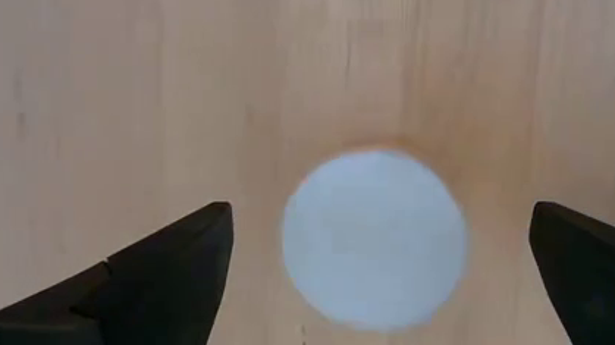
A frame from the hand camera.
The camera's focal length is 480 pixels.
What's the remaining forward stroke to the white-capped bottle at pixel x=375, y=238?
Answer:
0.005 m
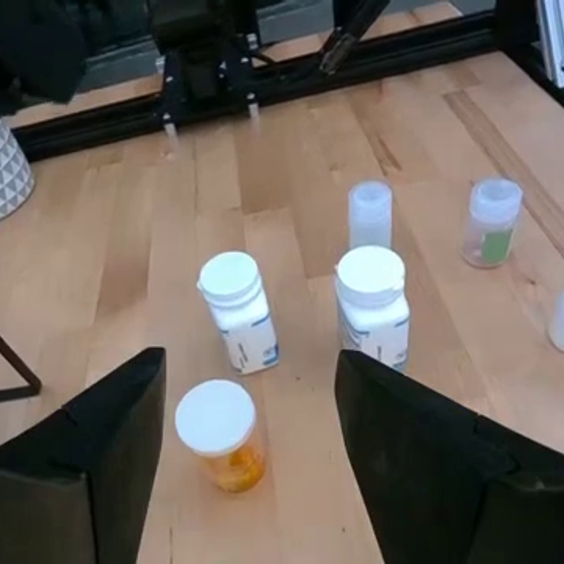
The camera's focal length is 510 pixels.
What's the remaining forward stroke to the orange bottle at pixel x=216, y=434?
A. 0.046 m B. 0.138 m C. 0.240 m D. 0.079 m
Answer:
B. 0.138 m
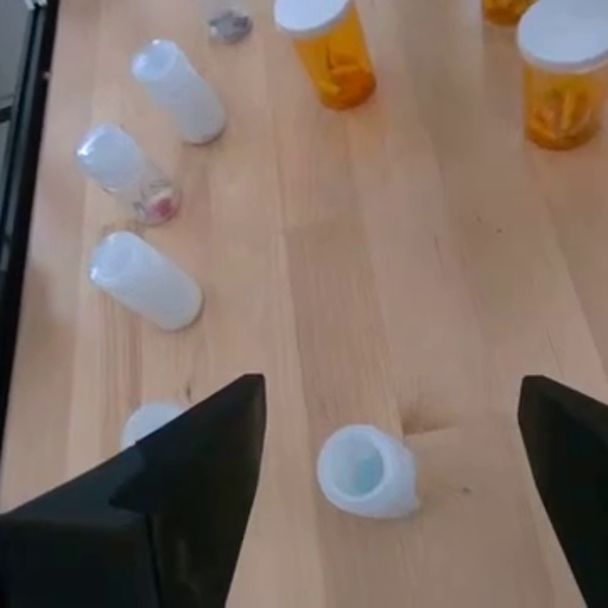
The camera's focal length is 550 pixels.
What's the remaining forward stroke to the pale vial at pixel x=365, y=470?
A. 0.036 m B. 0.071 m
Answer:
B. 0.071 m
